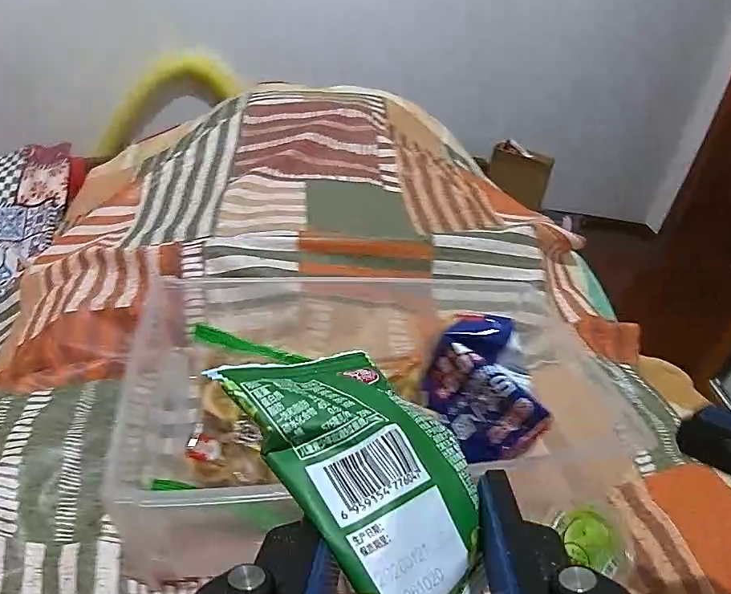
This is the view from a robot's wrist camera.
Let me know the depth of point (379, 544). 8.9 centimetres
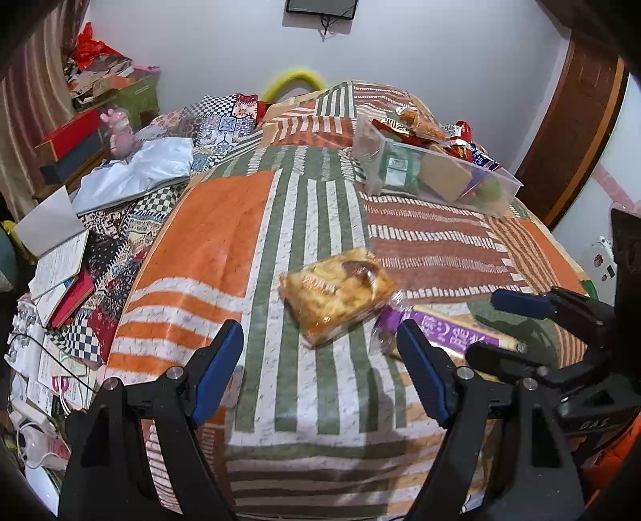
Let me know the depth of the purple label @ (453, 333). 14.4 centimetres
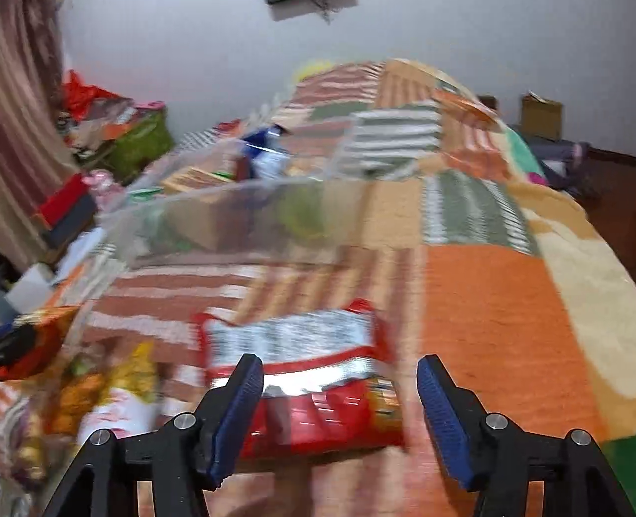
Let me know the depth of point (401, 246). 22.6 centimetres
